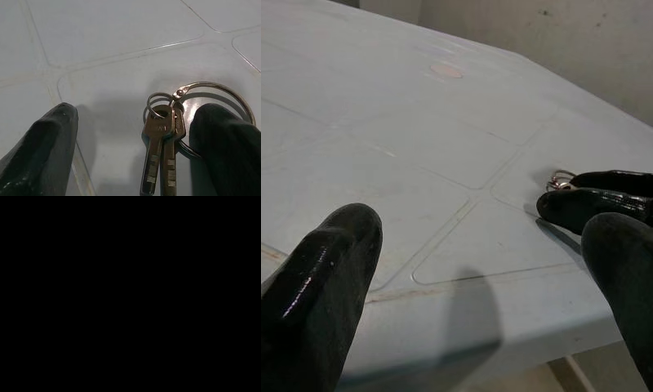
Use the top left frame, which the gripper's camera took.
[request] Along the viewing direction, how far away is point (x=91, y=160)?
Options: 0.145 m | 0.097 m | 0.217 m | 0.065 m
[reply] 0.097 m
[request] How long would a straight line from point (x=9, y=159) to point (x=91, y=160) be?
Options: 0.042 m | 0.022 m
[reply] 0.042 m
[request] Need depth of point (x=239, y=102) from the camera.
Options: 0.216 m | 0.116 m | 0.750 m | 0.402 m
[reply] 0.116 m
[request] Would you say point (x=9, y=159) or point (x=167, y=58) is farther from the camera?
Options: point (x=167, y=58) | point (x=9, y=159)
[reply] point (x=167, y=58)
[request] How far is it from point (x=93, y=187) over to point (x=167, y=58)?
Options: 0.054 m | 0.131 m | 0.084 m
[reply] 0.084 m
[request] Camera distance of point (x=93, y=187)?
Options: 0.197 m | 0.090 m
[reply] 0.090 m
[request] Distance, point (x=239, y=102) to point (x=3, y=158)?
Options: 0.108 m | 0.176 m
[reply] 0.108 m
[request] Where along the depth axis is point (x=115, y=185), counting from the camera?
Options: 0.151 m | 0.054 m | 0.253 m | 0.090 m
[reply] 0.090 m
